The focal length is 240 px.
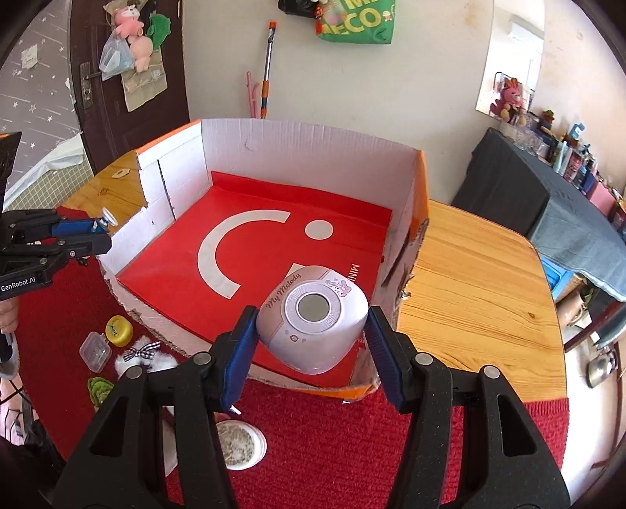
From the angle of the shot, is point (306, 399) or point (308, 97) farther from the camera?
point (308, 97)

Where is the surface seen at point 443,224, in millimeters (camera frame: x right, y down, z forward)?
(192, -36, 312)

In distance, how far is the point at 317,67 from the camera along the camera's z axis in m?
0.953

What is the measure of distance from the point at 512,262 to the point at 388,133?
1.032 meters

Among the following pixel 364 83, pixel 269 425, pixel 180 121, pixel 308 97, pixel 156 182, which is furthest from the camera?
pixel 180 121

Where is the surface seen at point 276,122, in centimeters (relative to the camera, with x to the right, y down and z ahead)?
(-4.0, -14.6, 24.9)

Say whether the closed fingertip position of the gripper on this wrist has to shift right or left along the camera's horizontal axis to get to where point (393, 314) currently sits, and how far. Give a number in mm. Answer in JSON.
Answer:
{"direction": "right", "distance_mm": 54}

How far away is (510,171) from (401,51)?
70.8 cm

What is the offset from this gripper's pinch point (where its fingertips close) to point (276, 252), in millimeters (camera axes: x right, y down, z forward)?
(-38, -34, 124)

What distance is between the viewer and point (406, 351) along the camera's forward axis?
7.7 centimetres

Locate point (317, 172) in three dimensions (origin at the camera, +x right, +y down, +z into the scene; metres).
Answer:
(0.007, -0.090, 0.272)

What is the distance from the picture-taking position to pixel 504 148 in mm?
660

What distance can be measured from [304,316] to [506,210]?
0.876 metres

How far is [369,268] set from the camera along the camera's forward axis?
0.788 ft

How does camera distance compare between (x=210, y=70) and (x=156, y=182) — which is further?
(x=210, y=70)

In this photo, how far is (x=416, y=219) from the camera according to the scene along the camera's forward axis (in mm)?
145

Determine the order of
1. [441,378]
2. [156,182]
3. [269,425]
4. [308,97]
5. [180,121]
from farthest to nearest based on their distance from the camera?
[180,121], [308,97], [156,182], [269,425], [441,378]

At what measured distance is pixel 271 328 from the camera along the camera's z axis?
0.318ft

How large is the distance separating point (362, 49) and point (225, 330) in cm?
122.4

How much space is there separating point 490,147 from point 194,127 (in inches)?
44.40

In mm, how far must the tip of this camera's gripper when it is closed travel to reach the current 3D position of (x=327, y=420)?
88

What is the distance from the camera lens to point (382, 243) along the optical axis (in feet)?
0.865

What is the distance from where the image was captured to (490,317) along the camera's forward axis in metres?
0.206

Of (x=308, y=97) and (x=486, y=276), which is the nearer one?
(x=486, y=276)

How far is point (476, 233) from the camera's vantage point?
303 millimetres

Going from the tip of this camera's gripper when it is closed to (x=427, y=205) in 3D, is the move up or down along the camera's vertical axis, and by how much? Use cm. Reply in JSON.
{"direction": "up", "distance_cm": 6.2}

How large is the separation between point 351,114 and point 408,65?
403 mm
